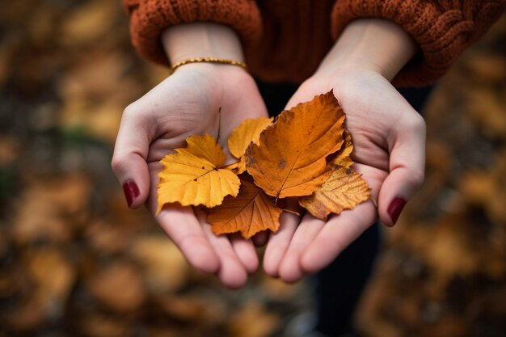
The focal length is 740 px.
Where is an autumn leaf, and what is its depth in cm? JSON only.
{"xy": [297, 148], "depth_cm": 53.5}
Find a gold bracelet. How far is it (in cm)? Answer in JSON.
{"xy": [209, 61], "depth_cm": 56.5}
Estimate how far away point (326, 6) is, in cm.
59.2
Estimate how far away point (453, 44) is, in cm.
54.1
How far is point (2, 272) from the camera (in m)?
0.731
